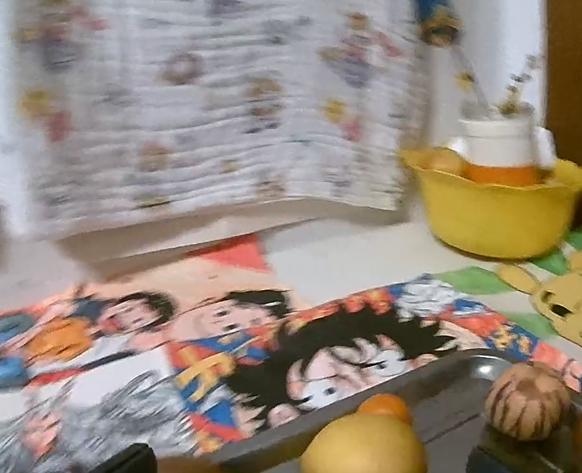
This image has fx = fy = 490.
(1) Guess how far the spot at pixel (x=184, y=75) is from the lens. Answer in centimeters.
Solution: Around 45.0 cm
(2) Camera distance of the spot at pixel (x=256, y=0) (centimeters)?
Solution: Around 45.1 cm
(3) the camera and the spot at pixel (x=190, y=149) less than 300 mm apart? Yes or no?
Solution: No
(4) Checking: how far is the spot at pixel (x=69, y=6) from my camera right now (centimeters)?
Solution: Around 37.7 cm
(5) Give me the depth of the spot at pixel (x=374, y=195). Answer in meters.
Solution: Around 0.564 m
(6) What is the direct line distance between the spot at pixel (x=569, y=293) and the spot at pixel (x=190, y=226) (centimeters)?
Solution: Around 39.4 cm
